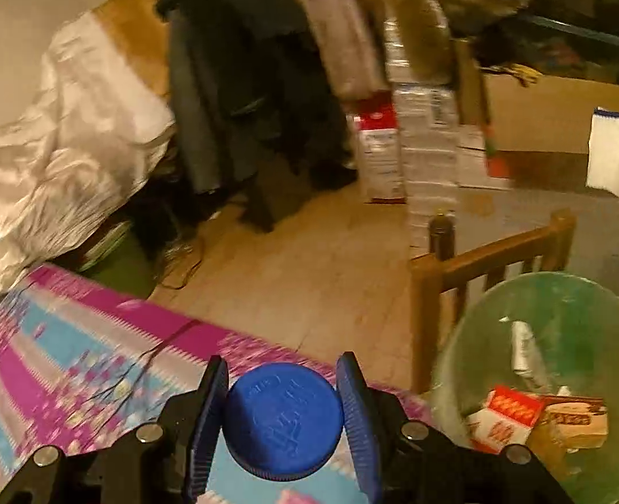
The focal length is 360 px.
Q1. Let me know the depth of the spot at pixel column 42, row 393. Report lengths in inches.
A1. 15.8 inches

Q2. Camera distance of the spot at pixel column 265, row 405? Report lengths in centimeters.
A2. 9.5 centimeters

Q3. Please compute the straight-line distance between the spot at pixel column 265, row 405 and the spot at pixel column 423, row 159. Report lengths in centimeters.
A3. 98.4 centimeters

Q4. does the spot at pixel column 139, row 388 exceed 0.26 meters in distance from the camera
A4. Yes

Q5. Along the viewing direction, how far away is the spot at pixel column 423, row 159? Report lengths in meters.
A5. 0.962 meters

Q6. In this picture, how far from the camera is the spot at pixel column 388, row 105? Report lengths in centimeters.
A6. 116.7 centimeters

